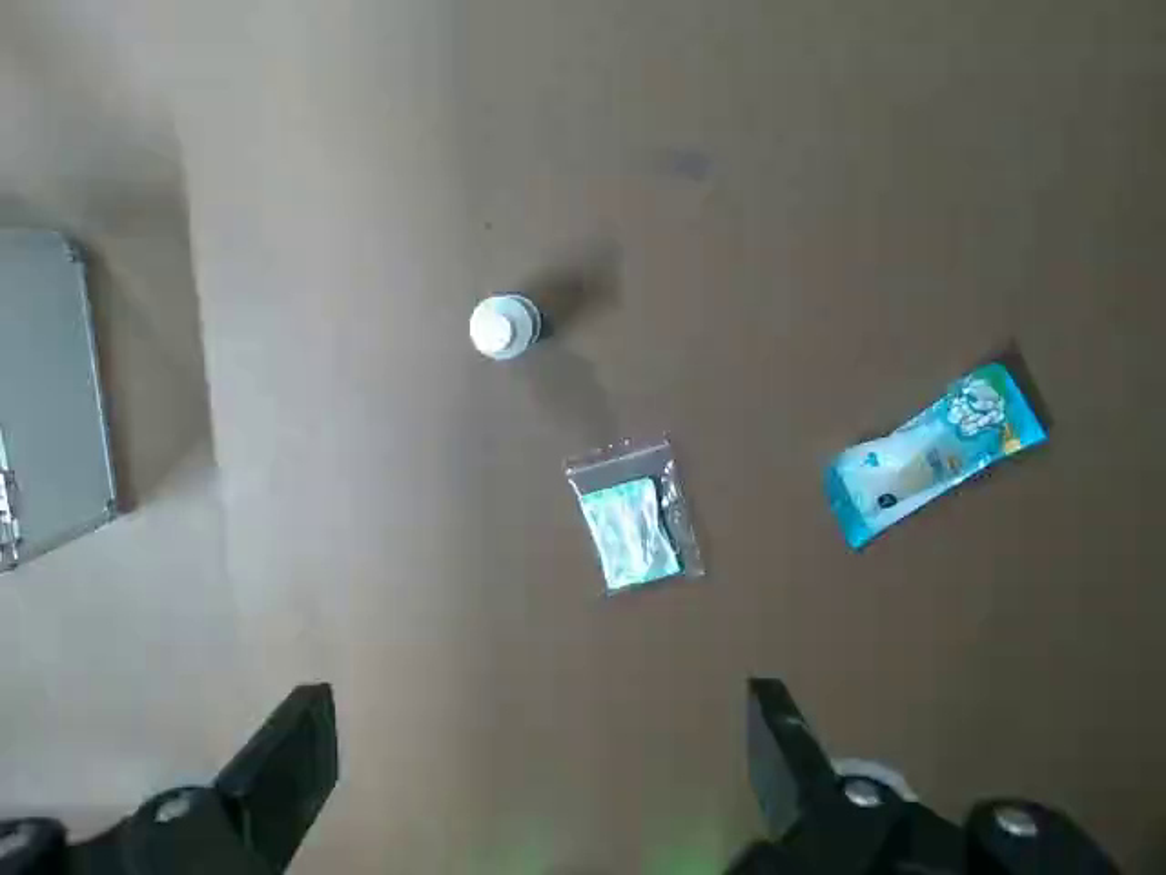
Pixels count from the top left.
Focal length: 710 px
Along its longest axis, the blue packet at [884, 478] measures 0.171m.
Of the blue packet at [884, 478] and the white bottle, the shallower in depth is the white bottle.
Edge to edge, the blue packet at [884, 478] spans 0.066m.
